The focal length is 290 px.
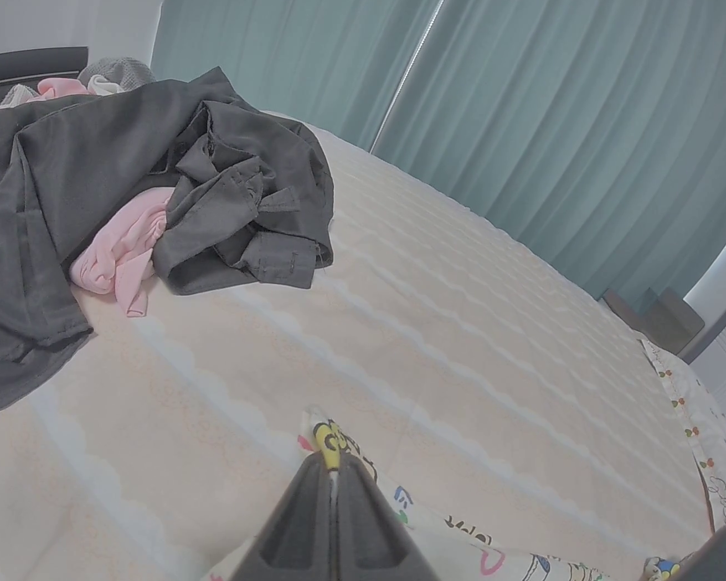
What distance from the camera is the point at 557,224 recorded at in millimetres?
1115

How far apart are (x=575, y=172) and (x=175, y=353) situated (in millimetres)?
1408

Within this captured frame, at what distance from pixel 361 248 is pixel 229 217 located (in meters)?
0.183

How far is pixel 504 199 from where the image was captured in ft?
3.758

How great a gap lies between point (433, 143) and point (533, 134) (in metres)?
0.413

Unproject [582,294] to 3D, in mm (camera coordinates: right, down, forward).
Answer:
(731, 6, 834)

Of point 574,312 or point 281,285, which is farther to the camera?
point 574,312

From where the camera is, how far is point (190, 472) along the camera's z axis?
10.7 centimetres

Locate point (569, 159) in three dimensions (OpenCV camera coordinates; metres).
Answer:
(0.848, -0.534, 0.989)

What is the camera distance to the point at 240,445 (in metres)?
0.129

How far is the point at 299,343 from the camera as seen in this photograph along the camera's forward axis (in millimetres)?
201

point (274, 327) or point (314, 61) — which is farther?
point (314, 61)

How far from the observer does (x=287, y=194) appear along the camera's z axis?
24.3cm

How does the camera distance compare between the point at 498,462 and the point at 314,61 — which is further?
the point at 314,61

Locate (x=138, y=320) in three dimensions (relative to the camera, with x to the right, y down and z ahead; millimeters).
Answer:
(-146, 18, 154)

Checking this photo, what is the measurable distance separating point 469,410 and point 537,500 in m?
0.093

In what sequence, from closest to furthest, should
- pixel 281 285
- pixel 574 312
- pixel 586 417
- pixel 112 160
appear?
pixel 112 160
pixel 281 285
pixel 586 417
pixel 574 312

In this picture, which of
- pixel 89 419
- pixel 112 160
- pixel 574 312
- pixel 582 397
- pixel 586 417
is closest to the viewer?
pixel 89 419

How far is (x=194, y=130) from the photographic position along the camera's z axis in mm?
196

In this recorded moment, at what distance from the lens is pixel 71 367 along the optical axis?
0.357 ft

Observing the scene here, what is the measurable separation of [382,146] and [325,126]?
0.947ft

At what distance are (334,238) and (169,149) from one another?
0.208m

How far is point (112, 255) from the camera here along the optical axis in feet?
0.476
